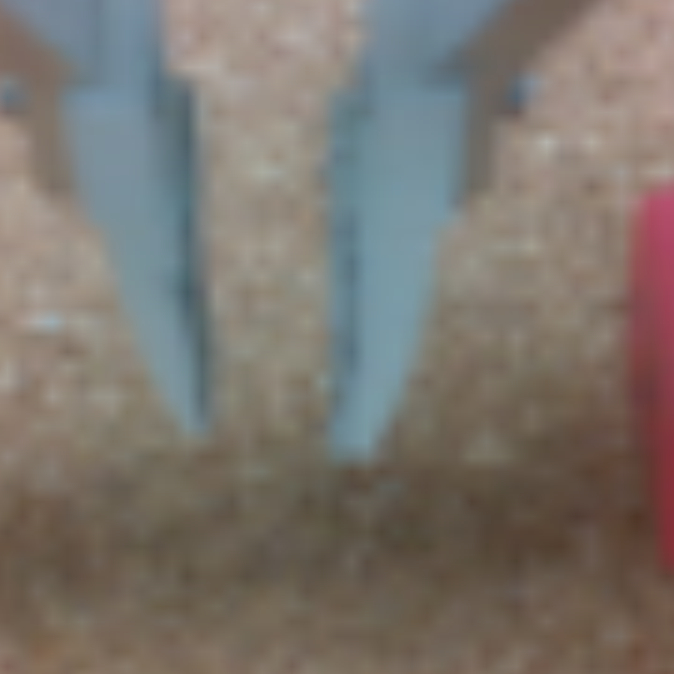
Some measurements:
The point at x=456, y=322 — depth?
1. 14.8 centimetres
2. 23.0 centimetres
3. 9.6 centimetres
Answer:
2
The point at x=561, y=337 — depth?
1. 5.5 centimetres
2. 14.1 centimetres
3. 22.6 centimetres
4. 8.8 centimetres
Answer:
3
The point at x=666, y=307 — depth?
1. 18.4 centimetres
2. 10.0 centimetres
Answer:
1
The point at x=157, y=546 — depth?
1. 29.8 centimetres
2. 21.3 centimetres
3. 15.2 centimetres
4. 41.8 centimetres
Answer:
2
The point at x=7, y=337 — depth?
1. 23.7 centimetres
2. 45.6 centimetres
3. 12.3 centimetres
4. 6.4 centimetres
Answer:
1
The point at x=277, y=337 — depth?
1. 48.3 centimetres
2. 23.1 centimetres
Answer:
2
